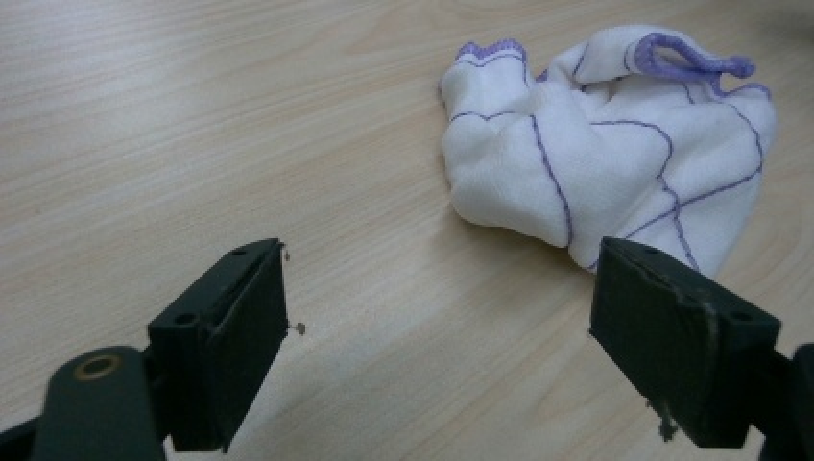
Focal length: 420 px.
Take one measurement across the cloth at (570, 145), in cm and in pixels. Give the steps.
Real size ~ 12.3 cm
Opposite edges: (443, 139), (765, 155)
Size in the image = sqrt((765 - 443)**2 + (155 - 139)**2) = 322 px
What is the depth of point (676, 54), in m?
0.16
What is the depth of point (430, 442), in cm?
11.5
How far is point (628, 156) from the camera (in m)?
0.14
